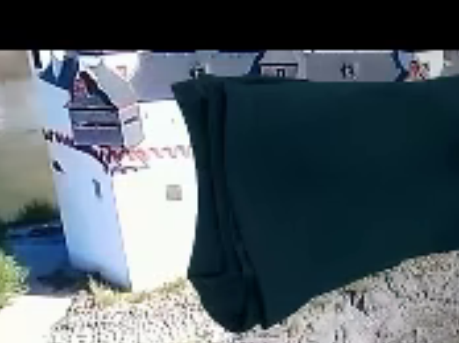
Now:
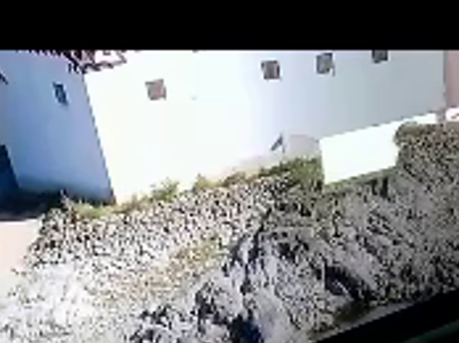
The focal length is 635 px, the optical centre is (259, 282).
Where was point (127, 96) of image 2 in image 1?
[151, 199]
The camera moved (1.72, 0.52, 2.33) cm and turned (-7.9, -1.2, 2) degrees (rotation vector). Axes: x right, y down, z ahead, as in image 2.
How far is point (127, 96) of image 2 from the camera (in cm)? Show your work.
Same point in image 1: (151, 199)
Lens distortion: small
With the camera's turn undone = (151, 199) rotated by (7.9, 1.2, -2) degrees = (157, 112)
Shift in x = 157 - 127 = 30 px
Pixels from centre = 157 - 259 = -102 px
Depth = (focal length × move right - pixels from centre × move ahead) / shift = (635 × 1.72 - (-102) × 2.33) / 30 = (1092.2 - (-237.66)) / 30 = 1329.86 / 30 = 44.3 cm
